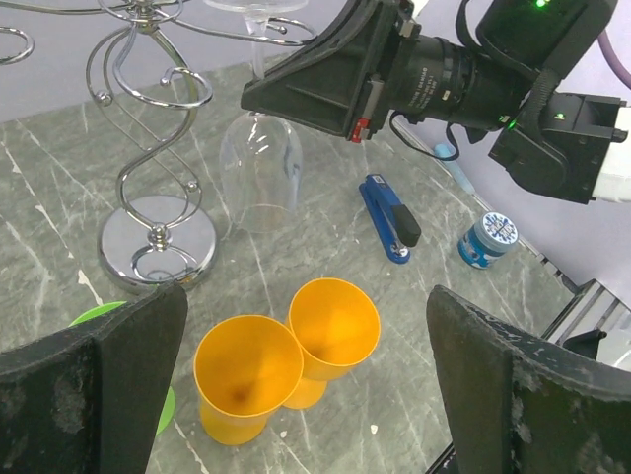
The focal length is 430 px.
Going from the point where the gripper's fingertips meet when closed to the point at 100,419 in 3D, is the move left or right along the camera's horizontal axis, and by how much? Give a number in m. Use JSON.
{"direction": "left", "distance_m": 0.043}

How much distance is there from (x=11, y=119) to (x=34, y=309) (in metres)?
0.308

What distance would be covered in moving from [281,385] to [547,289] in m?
0.512

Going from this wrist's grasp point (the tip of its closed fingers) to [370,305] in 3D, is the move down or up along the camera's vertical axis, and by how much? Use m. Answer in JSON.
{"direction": "down", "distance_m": 0.045}

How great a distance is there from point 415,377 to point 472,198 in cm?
36.6

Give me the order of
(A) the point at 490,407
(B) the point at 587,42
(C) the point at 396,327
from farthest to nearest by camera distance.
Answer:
(C) the point at 396,327, (B) the point at 587,42, (A) the point at 490,407

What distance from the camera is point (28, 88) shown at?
0.598m

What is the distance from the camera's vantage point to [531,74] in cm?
29.7

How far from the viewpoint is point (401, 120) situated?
2.752 ft

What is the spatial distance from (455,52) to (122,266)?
0.422 meters

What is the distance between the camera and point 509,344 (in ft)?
0.293

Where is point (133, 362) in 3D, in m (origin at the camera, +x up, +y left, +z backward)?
(-0.032, 0.046, -0.108)

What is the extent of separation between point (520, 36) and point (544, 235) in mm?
560

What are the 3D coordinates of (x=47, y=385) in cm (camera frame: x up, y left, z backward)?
(-2.6, 4.7, -7.5)

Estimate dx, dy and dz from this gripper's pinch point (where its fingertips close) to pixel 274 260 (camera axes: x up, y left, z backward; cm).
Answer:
(-1.3, 5.2, -43.7)

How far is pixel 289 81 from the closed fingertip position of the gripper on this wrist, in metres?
0.203

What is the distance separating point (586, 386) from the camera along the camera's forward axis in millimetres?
63

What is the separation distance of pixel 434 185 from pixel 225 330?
52.0 cm

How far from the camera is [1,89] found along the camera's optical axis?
1.894 ft

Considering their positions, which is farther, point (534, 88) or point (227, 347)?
point (227, 347)

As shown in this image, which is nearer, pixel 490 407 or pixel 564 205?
pixel 490 407

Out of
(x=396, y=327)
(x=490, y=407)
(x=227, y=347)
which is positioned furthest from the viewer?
(x=396, y=327)

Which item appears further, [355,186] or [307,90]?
[355,186]

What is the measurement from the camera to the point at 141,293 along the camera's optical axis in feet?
1.671

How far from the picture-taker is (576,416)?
0.060 m

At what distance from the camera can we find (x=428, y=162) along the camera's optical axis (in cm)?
78.6

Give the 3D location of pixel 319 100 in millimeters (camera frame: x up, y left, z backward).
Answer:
(100, -3, -313)
